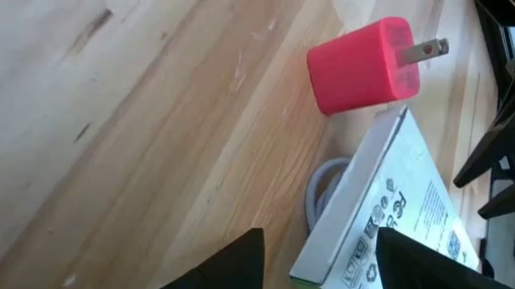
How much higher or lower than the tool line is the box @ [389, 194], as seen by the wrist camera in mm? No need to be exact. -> up: 11
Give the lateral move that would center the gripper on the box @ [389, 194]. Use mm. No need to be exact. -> right: 25
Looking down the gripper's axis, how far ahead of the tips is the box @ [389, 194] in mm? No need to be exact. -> 17
